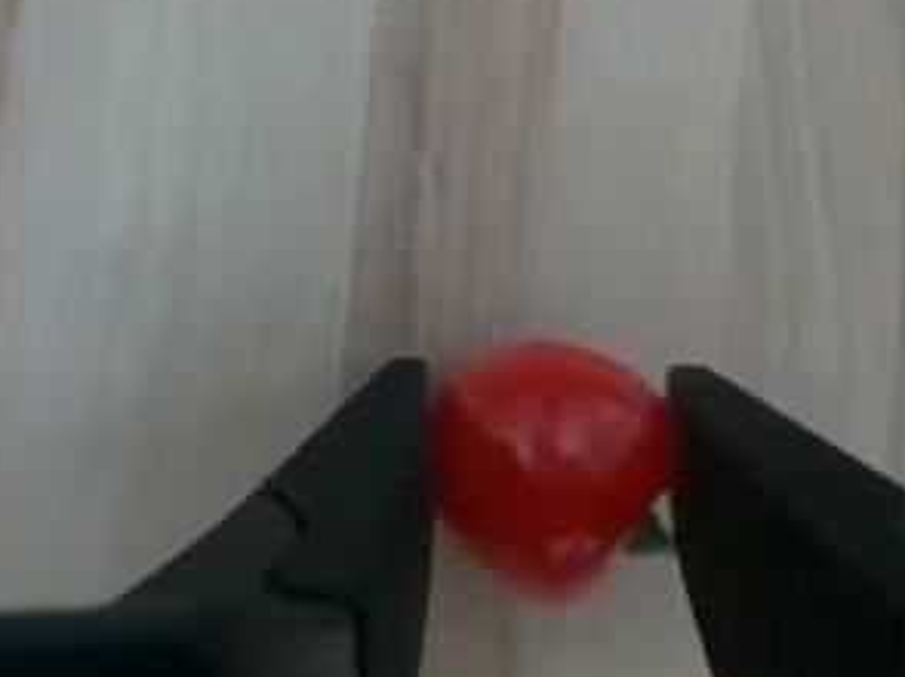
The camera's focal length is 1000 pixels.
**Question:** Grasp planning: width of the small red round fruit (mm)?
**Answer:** Probably around 24 millimeters.

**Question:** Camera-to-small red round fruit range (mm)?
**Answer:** Estimated at 94 millimeters.

